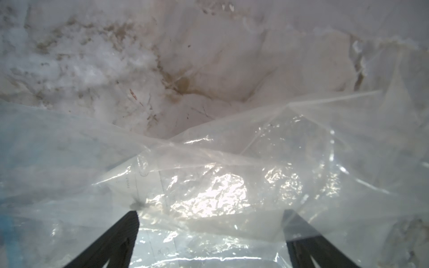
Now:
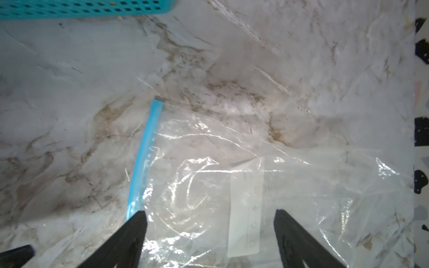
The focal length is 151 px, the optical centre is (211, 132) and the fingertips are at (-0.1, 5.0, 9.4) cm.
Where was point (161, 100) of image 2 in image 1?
out of view
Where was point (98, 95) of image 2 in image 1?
out of view
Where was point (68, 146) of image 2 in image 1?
out of view
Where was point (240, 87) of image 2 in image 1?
[85, 27]
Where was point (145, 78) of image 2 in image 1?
out of view
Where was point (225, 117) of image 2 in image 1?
[85, 89]
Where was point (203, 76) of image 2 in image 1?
[25, 37]
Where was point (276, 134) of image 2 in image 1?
[180, 83]
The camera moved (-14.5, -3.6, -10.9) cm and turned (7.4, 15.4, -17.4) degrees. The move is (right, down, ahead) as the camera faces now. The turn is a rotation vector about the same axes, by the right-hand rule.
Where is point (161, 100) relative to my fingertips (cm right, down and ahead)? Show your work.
Match in image 1: out of view, so can't triangulate
Depth ≈ 19.7 cm
Right of the camera ≈ -6.5 cm
Down from the camera ≈ -4.0 cm
Offset = (right, down, depth) − fingertips = (-6.5, -4.0, 19.7) − (-0.1, 5.0, 9.4) = (-6.4, -9.0, 10.3) cm
If I closed now, would that point be between the fingertips? no
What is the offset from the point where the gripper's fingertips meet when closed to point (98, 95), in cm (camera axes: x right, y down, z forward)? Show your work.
Match in image 1: out of view, so can't triangulate
Depth ≈ 18.4 cm
Right of the camera ≈ -13.8 cm
Down from the camera ≈ -4.3 cm
Offset = (right, down, depth) − fingertips = (-13.8, -4.3, 18.4) − (-0.1, 5.0, 9.4) = (-13.7, -9.3, 9.0) cm
If I closed now, would that point be between the fingertips? no
